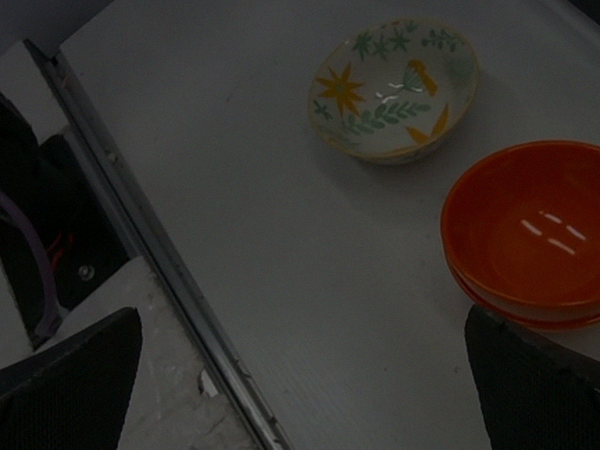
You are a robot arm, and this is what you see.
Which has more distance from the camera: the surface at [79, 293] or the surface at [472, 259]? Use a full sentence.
Measured from the camera, the farther of the surface at [472, 259] and the surface at [79, 293] is the surface at [79, 293].
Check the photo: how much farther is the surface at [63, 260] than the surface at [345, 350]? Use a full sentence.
The additional distance from the camera to the surface at [63, 260], beyond the surface at [345, 350], is 11.8 cm.
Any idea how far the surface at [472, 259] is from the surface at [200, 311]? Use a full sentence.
From the surface at [472, 259] to the surface at [200, 311] it is 21.3 cm.
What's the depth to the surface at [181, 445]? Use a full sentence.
From the viewpoint of this photo, the surface at [181, 445] is 36.7 cm away.
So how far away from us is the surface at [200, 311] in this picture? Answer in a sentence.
The distance from the camera to the surface at [200, 311] comes out to 42.0 cm.
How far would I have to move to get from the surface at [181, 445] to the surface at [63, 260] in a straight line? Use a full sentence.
Measured in 3D, the distance from the surface at [181, 445] to the surface at [63, 260] is 20.6 cm.
